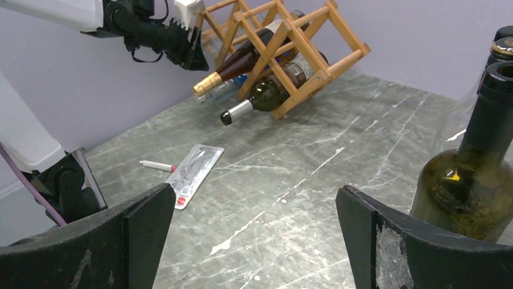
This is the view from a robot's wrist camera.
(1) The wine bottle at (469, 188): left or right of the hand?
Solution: My answer: right.
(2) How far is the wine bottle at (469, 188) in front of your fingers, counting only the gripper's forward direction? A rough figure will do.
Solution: Something like 0.04 metres.
